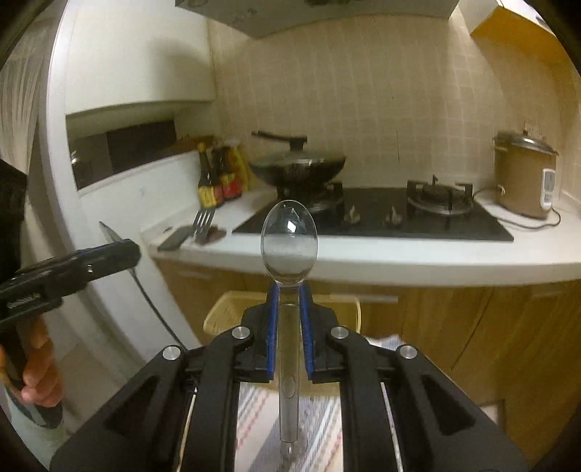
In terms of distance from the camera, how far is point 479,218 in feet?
1.396

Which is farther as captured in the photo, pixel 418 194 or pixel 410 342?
pixel 418 194

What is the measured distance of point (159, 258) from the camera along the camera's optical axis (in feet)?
2.181

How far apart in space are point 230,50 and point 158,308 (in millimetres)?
1200

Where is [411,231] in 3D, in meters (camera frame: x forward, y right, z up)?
(0.435, 0.266, 0.011)

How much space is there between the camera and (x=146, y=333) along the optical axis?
2.109ft

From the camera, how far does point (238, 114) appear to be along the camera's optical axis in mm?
943

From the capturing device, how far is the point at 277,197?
85.5 cm

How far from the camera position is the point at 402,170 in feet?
2.622

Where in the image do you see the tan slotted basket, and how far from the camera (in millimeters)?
(225, 312), 292 millimeters

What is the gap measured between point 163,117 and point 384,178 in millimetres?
1126

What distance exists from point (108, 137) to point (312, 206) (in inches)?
38.77

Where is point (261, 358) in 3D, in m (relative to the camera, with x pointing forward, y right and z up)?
(0.070, -0.010, -0.043)

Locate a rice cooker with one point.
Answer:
(522,178)

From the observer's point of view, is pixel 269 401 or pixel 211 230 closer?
pixel 269 401

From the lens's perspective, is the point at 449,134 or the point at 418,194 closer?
the point at 418,194

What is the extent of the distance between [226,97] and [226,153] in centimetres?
32.8

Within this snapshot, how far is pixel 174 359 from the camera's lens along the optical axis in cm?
6.2

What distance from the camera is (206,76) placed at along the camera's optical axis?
2.734ft
